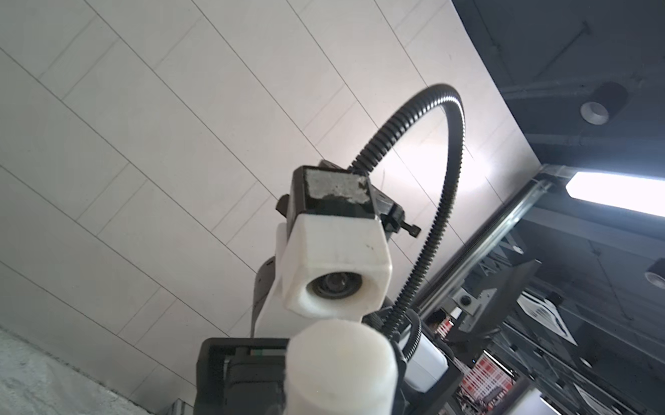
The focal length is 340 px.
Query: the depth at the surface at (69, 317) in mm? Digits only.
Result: 575
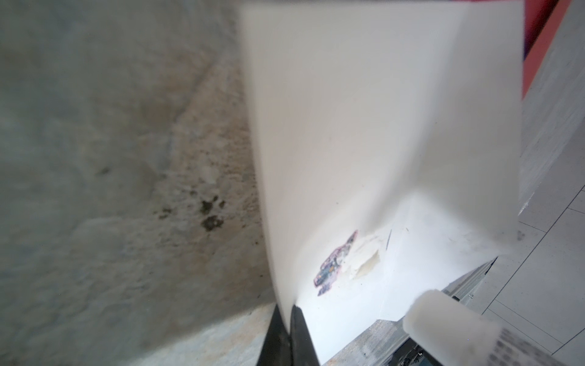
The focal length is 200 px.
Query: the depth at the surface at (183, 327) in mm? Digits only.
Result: 78
